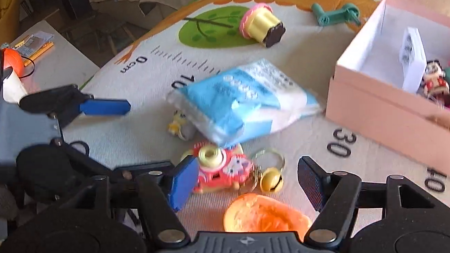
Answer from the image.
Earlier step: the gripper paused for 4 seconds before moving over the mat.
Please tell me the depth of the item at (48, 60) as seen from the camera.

69.2 cm.

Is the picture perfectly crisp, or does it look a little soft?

It looks a little soft, with fine details slightly blurred.

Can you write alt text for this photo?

A black gripper reaches over a printed mat with a blue and white packet, a keychain with a bell, and a pink box.

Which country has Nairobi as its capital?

Kenya

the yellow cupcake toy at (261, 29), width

5.8 cm.

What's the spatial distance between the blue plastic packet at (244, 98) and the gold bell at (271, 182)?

7.2 cm.

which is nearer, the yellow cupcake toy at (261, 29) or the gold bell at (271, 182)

The gold bell.

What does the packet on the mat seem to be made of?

It seems to be made of thin, shiny plastic.

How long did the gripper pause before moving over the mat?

4 seconds

